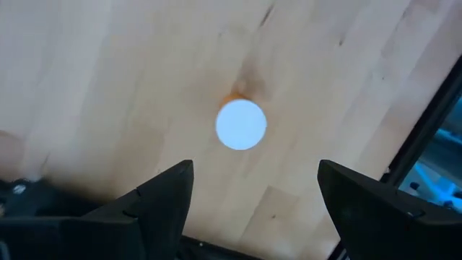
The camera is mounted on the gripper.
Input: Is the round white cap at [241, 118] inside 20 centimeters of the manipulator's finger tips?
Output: Yes
